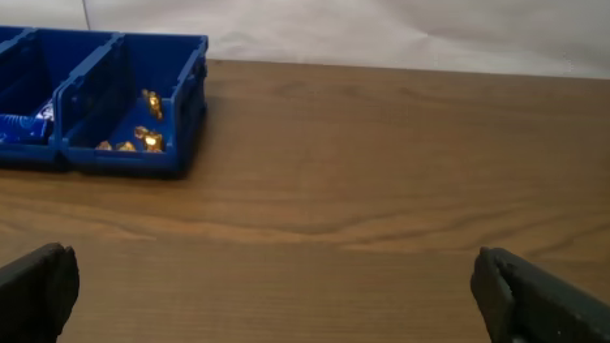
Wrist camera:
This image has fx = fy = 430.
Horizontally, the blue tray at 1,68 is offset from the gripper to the left.
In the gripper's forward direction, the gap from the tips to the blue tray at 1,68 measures 12 inches.
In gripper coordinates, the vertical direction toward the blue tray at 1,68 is down.
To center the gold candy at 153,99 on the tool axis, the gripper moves 6 inches to the left and 5 inches down.
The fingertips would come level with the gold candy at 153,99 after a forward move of 14 inches.
